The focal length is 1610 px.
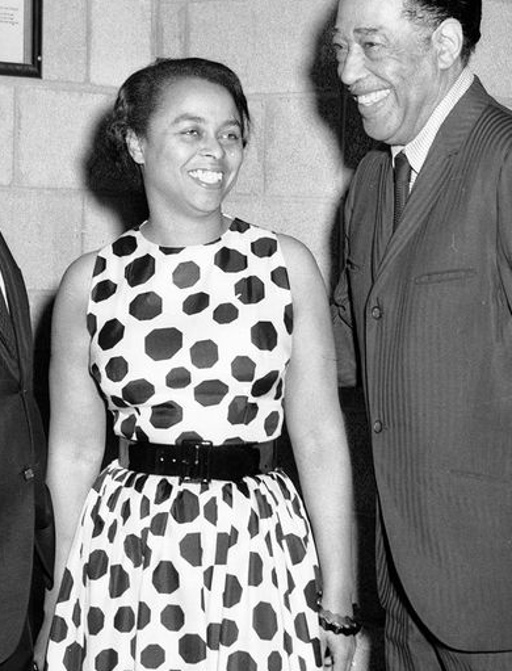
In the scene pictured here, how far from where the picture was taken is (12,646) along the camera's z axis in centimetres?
253

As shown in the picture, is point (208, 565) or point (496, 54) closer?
point (208, 565)

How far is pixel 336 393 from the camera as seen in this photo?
9.21 ft

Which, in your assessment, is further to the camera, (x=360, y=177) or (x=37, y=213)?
(x=37, y=213)

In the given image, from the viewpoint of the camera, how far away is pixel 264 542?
2.72m

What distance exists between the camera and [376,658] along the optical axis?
347 centimetres

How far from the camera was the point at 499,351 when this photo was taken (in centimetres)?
253

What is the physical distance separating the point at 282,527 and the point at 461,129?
0.74 metres

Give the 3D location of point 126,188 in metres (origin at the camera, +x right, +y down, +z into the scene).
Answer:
(-0.30, -0.34, 3.69)

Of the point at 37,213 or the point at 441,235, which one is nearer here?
the point at 441,235

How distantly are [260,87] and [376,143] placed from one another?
312mm

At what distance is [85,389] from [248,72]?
1.06m

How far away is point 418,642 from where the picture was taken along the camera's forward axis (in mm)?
2711

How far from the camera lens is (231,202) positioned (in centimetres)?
366

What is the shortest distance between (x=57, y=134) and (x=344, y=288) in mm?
869

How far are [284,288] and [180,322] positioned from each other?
0.19m

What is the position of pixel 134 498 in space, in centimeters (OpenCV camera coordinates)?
(-21, 27, 274)

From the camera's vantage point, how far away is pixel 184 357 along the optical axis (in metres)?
2.71

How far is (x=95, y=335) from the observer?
2.78 metres

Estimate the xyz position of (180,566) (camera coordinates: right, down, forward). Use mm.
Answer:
(-125, 380, 2693)

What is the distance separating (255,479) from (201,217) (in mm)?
456
